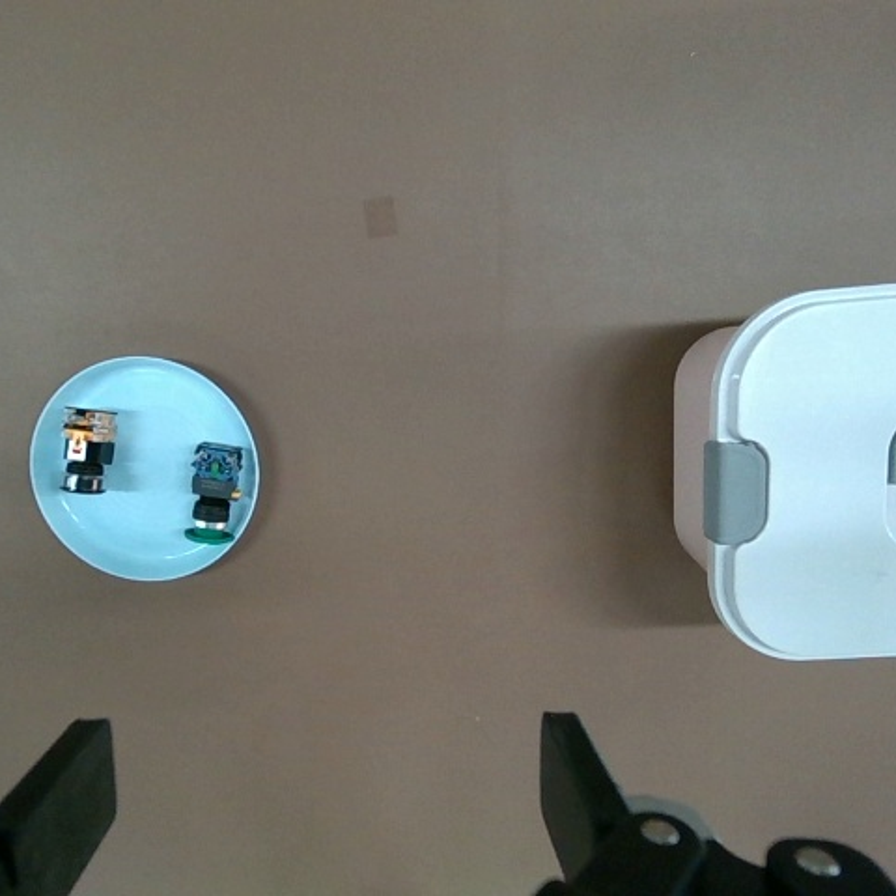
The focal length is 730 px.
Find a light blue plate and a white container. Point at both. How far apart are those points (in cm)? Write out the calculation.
Light blue plate: pixel (124, 531), depth: about 60.7 cm
White container: pixel (822, 411), depth: about 44.1 cm
Difference across the image: about 49.5 cm
Depth difference = 60.7 - 44.1 = 16.6 cm
Distance = sqrt(difference across the image^2 + depth difference^2) = sqrt(49.5^2 + 16.6^2) = 52.2 cm
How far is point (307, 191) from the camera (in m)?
0.560
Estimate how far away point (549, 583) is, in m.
0.618
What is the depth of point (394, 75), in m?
0.546
